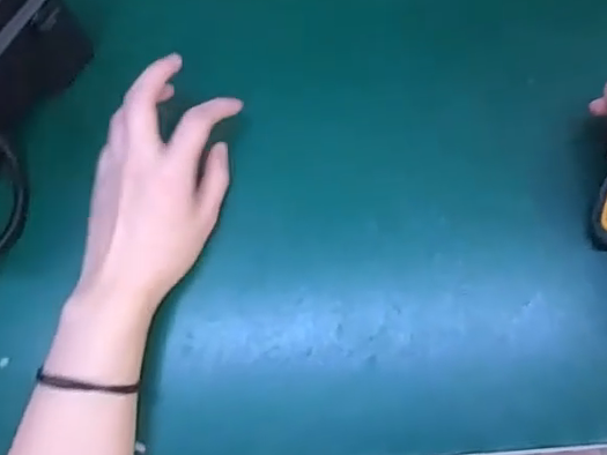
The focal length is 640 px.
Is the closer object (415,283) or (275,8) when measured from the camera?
(415,283)

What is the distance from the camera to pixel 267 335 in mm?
434

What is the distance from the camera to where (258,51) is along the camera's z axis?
0.57 m

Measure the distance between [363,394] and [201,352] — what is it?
10.4 cm

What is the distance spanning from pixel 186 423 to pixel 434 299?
0.557ft

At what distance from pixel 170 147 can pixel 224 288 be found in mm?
99

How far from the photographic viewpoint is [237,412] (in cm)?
42.1

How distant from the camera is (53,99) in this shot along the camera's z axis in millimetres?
476

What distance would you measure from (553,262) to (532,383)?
0.265ft

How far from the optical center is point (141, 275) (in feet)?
1.34

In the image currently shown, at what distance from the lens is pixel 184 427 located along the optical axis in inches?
16.56

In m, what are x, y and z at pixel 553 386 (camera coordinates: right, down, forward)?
(0.158, 0.097, 0.409)

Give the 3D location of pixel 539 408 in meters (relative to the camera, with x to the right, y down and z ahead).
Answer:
(0.147, 0.109, 0.406)

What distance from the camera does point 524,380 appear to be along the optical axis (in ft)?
1.35

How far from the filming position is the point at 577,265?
0.43 metres

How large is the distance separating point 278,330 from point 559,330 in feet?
0.60

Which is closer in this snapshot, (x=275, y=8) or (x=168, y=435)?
(x=168, y=435)

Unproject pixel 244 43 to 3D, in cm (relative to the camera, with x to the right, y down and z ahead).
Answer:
(-5.1, -16.7, 56.7)

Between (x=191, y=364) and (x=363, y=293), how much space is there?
0.12 m

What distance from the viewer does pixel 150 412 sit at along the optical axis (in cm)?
42.6

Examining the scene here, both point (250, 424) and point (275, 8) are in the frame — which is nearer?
point (250, 424)
